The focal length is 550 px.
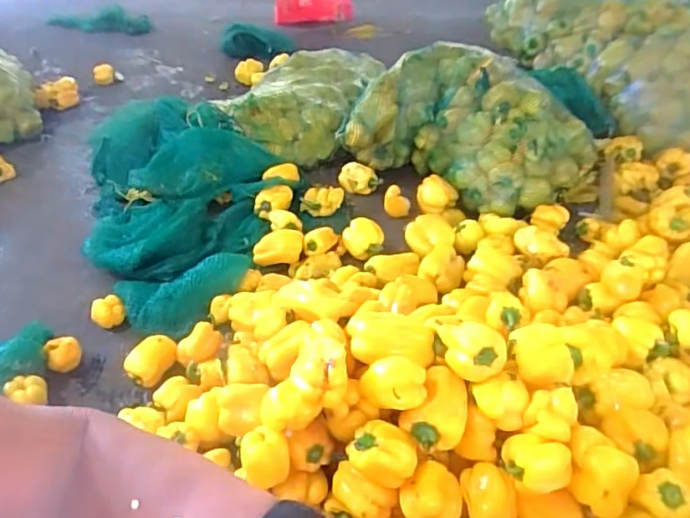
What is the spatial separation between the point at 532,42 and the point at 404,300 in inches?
65.48

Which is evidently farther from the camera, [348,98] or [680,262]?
[348,98]

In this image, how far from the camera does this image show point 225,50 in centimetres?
251.5

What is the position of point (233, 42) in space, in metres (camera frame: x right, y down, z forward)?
(-0.508, -0.985, 2.497)

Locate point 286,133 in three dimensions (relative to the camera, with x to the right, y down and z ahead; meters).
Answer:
(-0.172, -0.367, 1.610)

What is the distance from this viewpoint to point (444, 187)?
1.429 meters

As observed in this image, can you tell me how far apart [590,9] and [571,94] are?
43.6 cm

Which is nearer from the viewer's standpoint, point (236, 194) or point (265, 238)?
point (265, 238)

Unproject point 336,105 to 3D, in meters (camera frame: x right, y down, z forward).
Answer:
(-0.028, -0.486, 1.753)

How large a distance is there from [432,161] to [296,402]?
985 mm

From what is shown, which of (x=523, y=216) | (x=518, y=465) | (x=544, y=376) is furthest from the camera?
(x=523, y=216)

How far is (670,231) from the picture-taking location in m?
1.221

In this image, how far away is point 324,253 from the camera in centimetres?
125.3

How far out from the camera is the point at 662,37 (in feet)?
6.078

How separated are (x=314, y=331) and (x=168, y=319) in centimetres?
37.1

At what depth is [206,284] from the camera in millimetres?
1099

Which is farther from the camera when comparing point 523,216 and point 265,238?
point 523,216

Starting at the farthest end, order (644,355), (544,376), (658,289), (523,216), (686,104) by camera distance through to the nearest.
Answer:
(686,104), (523,216), (658,289), (644,355), (544,376)

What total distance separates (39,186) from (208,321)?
2.997 feet

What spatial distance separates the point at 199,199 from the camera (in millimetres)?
1397

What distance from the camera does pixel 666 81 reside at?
163.7 cm

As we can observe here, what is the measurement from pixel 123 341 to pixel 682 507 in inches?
37.20

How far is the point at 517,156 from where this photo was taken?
1399 mm
